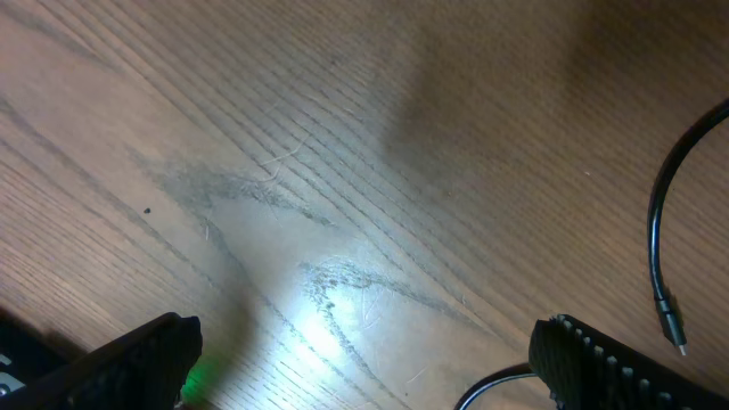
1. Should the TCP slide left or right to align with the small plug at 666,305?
right
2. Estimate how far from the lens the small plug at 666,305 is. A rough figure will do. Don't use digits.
nineteen centimetres
